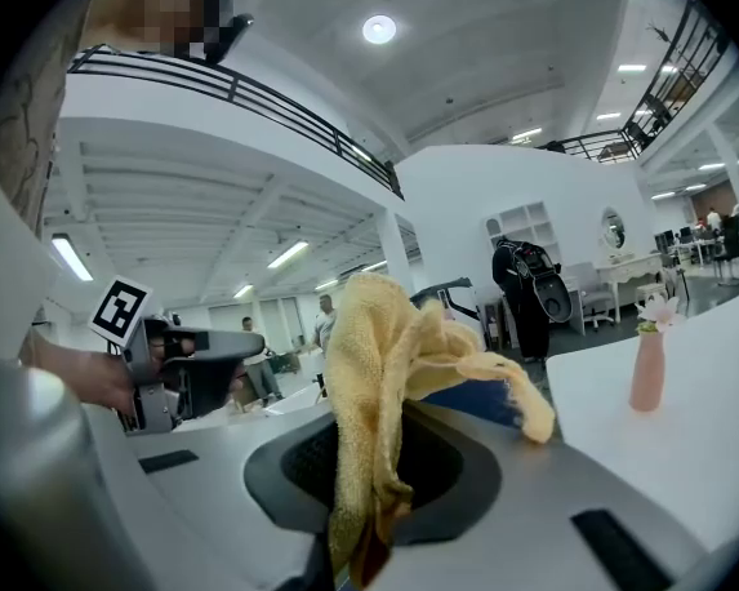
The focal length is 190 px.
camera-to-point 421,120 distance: 15.1 feet
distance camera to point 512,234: 7.8 feet
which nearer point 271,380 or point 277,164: point 277,164
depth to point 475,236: 8.9 feet
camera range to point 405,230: 12.8 feet
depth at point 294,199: 7.4 feet
